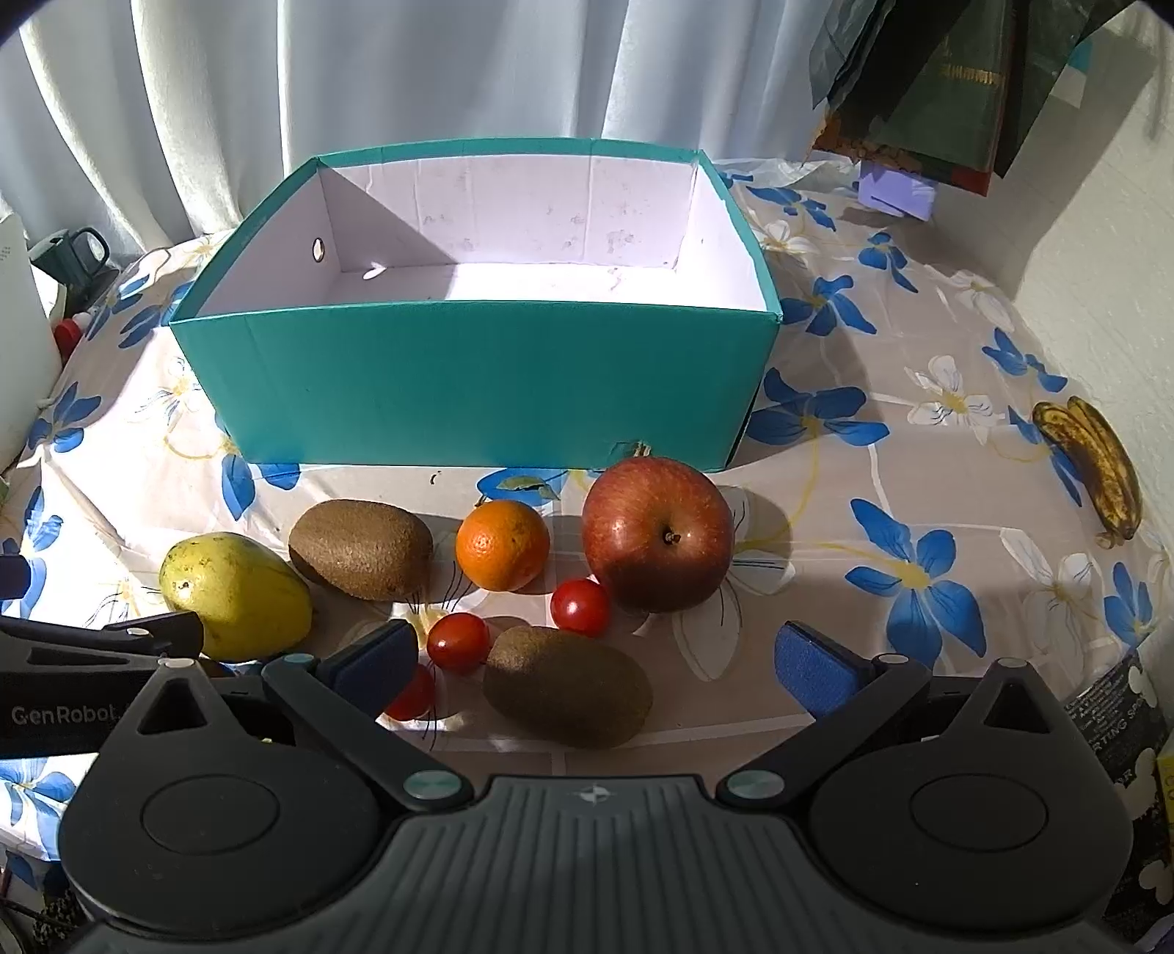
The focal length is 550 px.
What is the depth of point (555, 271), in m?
0.400
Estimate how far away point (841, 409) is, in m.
0.335
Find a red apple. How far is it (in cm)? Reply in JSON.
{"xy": [658, 528], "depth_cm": 21.9}
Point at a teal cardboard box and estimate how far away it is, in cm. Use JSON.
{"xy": [478, 303], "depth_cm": 20.1}
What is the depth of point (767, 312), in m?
0.212
